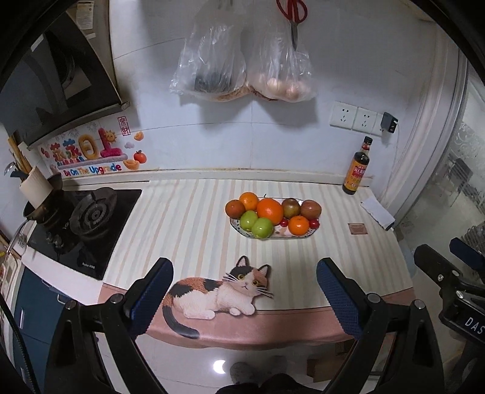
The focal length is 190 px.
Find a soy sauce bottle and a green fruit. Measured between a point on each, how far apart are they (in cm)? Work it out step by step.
Soy sauce bottle: at (361, 159), depth ≈ 54.6 cm
Green fruit: at (248, 219), depth ≈ 50.5 cm
Gap across the image ≈ 45.0 cm
Depth gap = 54.6 − 50.5 = 4.1 cm
Total distance = √(gap across the image² + depth gap²) = √(45.0² + 4.1²) = 45.2 cm
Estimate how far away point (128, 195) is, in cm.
64.8
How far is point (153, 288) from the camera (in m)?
0.084
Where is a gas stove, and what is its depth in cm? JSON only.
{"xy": [85, 233], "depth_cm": 47.5}
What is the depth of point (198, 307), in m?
0.387
